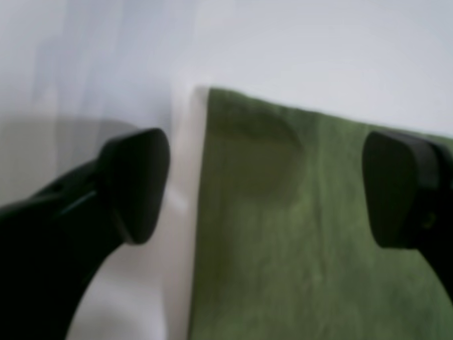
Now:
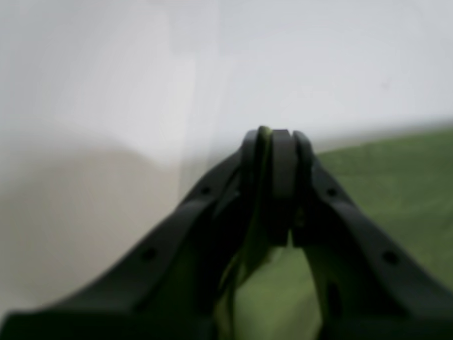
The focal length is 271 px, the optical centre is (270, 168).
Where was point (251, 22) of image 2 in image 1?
[349, 30]
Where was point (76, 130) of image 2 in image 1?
[118, 108]
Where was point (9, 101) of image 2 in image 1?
[27, 44]
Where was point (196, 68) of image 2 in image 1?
[281, 66]
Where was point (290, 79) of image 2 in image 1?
[380, 107]
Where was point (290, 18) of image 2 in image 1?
[389, 38]
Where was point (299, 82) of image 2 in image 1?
[388, 112]
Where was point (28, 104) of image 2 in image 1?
[55, 56]
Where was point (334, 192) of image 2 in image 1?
on the gripper
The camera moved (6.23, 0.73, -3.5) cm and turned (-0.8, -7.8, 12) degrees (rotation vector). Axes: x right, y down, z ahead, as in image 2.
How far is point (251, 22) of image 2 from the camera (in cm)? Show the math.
In image 1: (349, 30)
Lens distortion: small
With the camera's turn undone = (349, 30) rotated by (0.8, 7.8, -12) degrees = (358, 1)
Parallax in x = 358 − 251 = 107 px
Pixels from centre = 358 − 270 = 88 px
Depth = (focal length × move right − pixels from centre × move ahead) / parallax = (271 × 6.23 − 88 × (-3.5)) / 107 = (1688.33 − (-308)) / 107 = 1996.33 / 107 = 18.7 cm
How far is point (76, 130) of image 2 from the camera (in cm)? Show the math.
In image 1: (118, 108)
Lens distortion: small
With the camera's turn undone = (118, 108) rotated by (0.8, 7.8, -12) degrees = (154, 135)
Parallax in x = 154 − 76 = 78 px
Pixels from centre = 154 − 270 = -116 px
Depth = (focal length × move right − pixels from centre × move ahead) / parallax = (271 × 6.23 − (-116) × (-3.5)) / 78 = (1688.33 − 406) / 78 = 1282.33 / 78 = 16.4 cm
